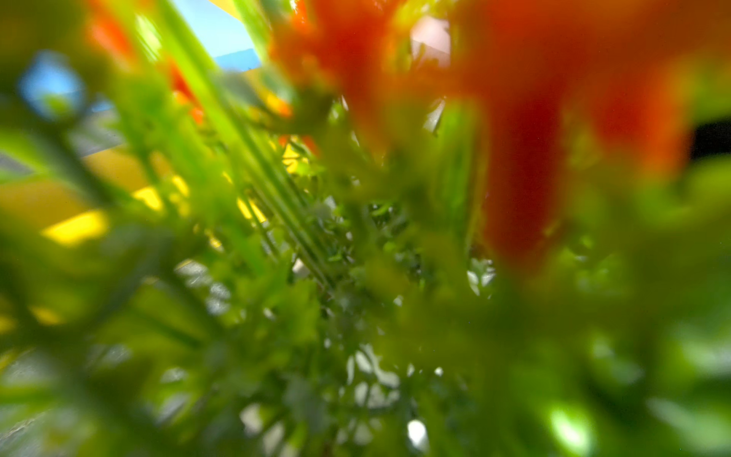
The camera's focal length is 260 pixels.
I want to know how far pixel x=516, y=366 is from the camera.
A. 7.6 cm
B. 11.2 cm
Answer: A
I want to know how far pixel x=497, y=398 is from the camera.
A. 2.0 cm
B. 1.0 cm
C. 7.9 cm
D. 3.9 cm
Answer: C
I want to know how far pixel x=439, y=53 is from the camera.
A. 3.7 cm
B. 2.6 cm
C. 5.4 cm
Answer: C
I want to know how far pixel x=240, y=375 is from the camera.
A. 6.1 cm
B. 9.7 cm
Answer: B
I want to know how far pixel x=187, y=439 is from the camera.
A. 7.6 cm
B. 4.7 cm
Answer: A
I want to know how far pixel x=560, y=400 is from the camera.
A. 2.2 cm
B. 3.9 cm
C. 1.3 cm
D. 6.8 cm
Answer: D
